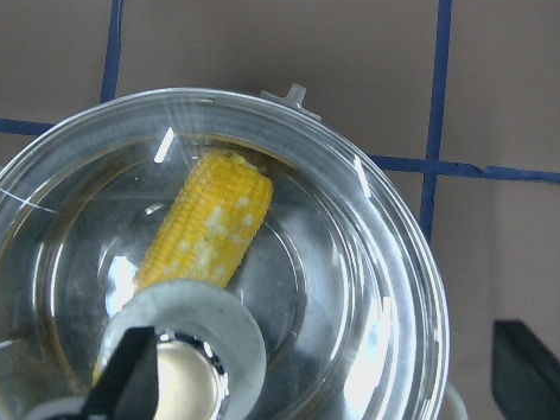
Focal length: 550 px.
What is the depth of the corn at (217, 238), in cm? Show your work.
True size ≈ 4.9 cm
Opposite edges: (169, 212), (244, 253)
Apparent size = √((244 - 169)² + (253 - 212)²) = 85 px
Distance from the camera = focal length · true size / apparent size = 550 · 4.9 / 85 = 31.7 cm
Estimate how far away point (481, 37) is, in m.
0.412
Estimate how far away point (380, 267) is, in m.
0.285
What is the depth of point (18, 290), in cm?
30.2
